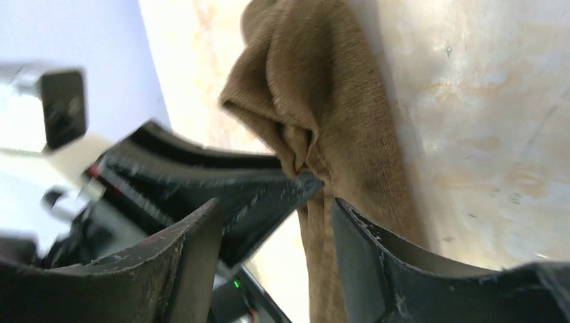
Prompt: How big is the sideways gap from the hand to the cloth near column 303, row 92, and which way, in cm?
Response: Right by 1.3 centimeters

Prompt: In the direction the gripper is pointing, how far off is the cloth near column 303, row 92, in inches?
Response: 1.6 inches

